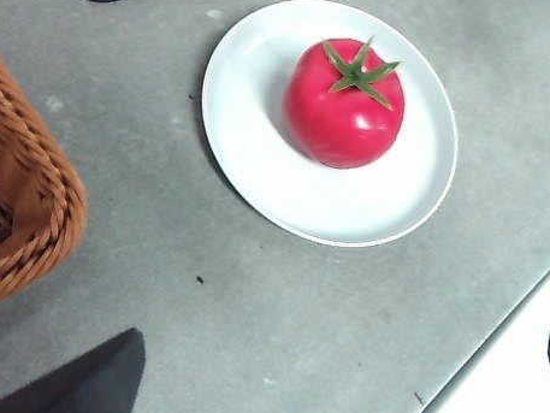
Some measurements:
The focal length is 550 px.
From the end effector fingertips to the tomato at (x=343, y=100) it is 23.0 cm.
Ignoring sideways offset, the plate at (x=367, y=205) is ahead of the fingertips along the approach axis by 25.8 cm.
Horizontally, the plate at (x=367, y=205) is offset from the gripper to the right.
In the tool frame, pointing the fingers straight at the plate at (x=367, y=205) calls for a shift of 1.3 cm right and 6.2 cm down.
